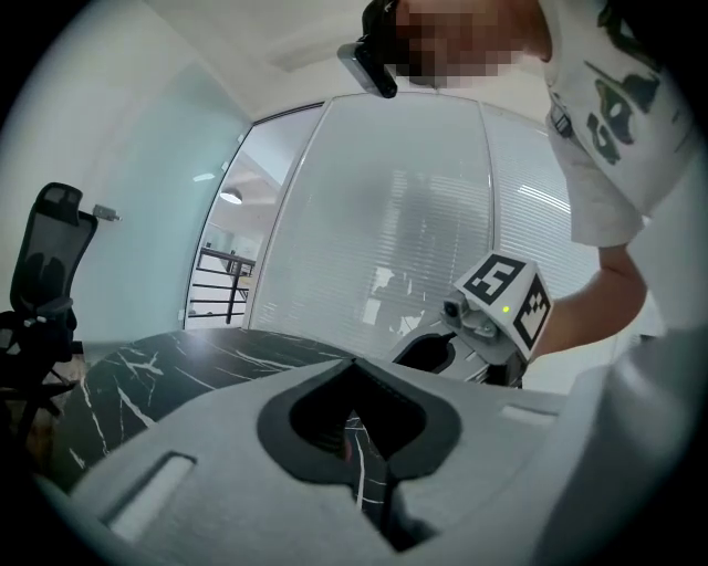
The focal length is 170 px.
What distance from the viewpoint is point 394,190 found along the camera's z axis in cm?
74.2

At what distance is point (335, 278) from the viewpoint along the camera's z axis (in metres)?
0.768

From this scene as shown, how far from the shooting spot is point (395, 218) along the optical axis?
72.8 cm

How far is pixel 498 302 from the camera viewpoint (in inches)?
4.84

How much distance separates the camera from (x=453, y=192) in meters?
0.674

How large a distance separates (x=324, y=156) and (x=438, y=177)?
661 millimetres

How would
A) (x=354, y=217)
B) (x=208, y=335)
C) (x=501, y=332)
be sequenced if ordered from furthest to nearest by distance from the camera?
1. (x=354, y=217)
2. (x=208, y=335)
3. (x=501, y=332)

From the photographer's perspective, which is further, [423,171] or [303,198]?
[303,198]

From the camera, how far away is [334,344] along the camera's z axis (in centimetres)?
73.9

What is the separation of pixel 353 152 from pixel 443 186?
1.750ft

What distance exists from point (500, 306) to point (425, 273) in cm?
58.7

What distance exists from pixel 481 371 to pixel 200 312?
7.785 feet

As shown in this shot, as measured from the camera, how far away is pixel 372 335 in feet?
2.314

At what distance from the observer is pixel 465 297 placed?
0.158 metres

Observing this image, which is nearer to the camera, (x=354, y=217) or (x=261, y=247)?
(x=354, y=217)

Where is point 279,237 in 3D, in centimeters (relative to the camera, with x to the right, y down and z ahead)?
(-41.9, -24.4, 86.4)

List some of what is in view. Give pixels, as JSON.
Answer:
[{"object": "black marble table", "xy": [166, 365]}]

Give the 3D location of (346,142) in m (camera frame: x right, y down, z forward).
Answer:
(-0.049, -0.841, 0.836)
